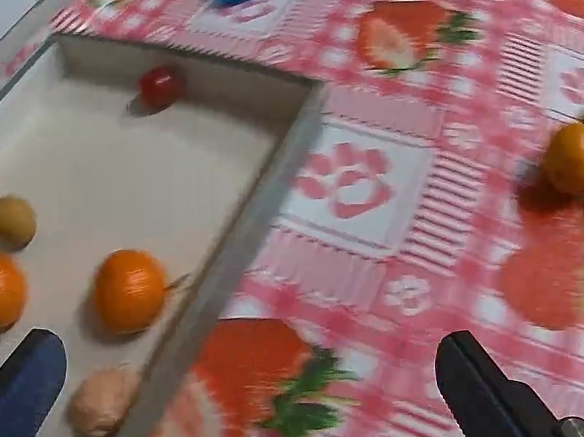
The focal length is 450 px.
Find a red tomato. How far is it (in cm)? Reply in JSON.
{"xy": [162, 86], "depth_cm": 25.5}
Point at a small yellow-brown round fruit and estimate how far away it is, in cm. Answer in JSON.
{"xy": [12, 217], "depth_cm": 21.8}
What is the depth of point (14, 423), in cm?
7.9
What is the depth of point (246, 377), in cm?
17.8
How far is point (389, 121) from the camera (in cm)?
23.2
